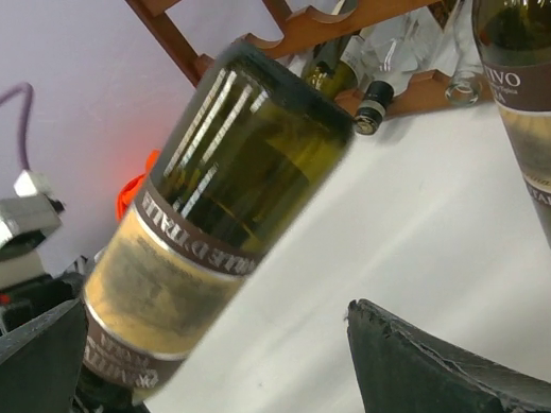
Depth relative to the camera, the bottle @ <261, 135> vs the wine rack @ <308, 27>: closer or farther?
closer
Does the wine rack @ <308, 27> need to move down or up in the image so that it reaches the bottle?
down
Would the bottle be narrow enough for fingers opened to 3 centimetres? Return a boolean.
false
